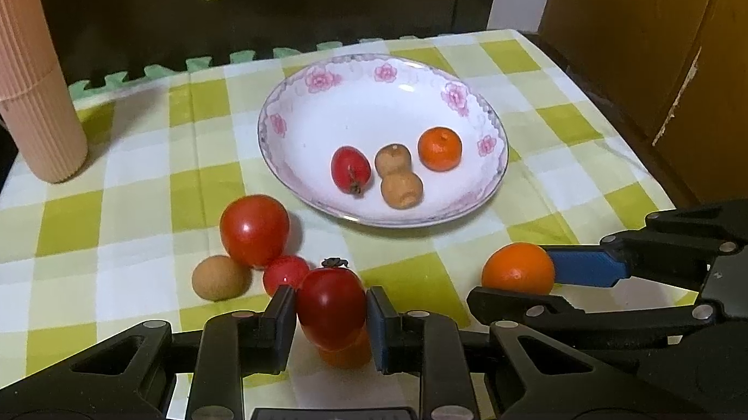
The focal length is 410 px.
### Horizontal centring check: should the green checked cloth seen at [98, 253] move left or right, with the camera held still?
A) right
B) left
A

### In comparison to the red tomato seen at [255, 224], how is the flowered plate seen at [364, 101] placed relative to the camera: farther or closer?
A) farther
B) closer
A

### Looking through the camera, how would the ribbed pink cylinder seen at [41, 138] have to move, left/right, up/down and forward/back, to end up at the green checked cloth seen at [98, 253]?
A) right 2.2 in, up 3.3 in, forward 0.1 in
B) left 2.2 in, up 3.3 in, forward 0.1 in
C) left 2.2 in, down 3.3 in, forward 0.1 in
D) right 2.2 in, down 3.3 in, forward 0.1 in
D

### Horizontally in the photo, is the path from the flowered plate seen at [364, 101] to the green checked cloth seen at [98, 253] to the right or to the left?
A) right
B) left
B

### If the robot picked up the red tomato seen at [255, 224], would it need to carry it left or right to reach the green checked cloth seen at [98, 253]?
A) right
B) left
B

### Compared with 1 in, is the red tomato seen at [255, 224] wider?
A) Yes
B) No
A

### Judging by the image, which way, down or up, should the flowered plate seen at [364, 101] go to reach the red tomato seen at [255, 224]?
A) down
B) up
A

